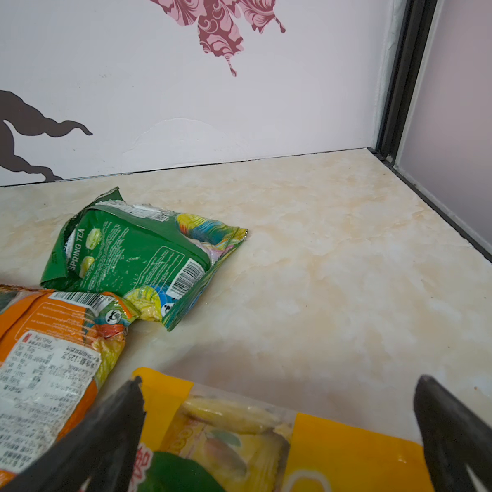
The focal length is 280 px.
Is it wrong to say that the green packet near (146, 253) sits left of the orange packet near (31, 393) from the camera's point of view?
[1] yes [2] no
1
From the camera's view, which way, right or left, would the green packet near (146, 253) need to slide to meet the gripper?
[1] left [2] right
2
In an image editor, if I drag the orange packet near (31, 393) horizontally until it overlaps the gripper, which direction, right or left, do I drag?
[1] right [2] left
1
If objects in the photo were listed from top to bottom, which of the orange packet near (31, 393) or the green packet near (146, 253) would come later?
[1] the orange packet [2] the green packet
1
